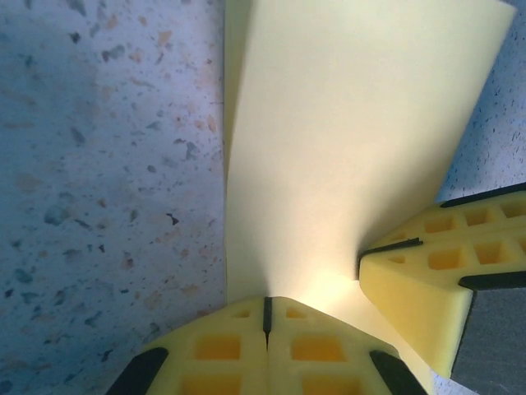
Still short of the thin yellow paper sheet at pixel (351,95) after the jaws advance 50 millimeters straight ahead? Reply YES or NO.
NO
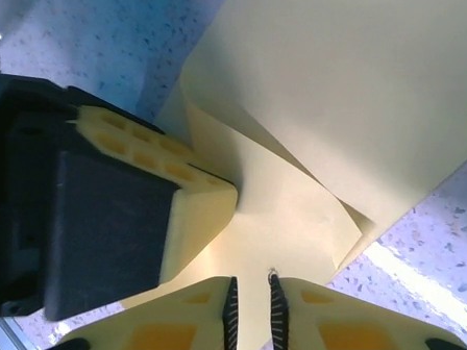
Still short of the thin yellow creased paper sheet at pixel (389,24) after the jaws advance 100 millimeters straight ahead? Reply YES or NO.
NO
